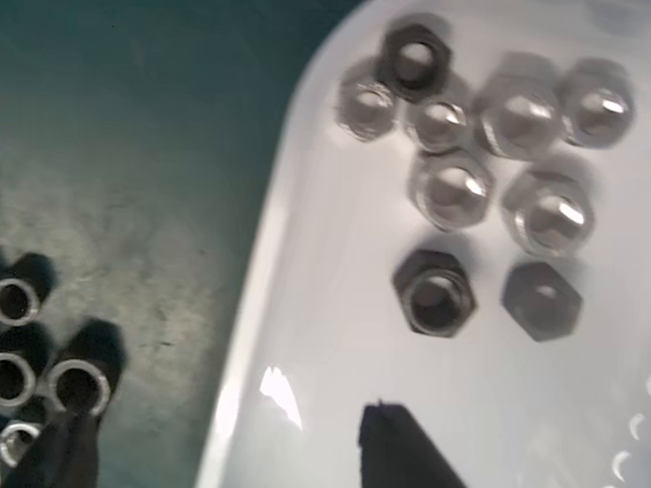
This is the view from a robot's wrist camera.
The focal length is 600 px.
- Camera-wise, the spot at [88, 228] or the spot at [22, 477], which is closer?
- the spot at [22, 477]
- what is distance of the spot at [516, 485] to the camera
- 25.0 centimeters
- How far away does the spot at [397, 423] sit from the point where this was shot?
- 9.9 centimeters
- How far into the scene is the spot at [188, 194], counting from the camera?
- 20.4 centimeters
- Measure the spot at [455, 124] to the spot at [42, 161], straight line.
- 14.1 centimeters
